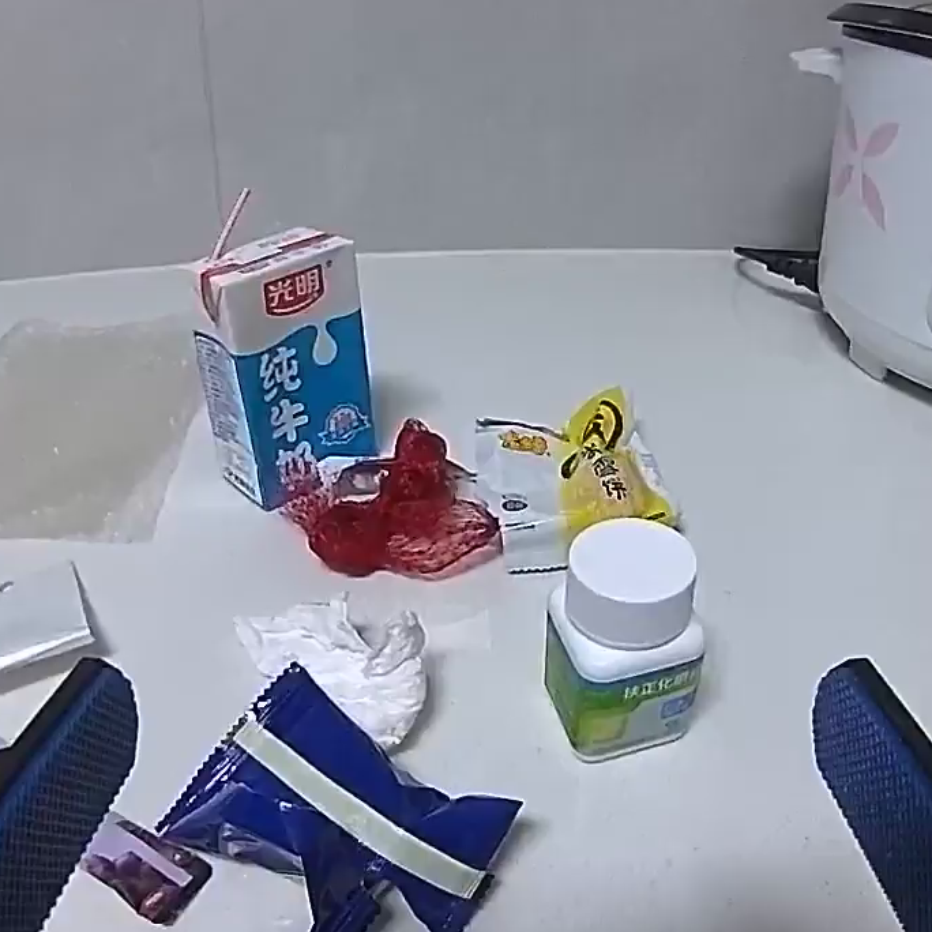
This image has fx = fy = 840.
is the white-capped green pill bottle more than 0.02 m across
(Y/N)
Y
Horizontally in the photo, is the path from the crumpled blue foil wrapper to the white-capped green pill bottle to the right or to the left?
Right
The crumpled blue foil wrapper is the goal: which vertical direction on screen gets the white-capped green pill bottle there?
Down
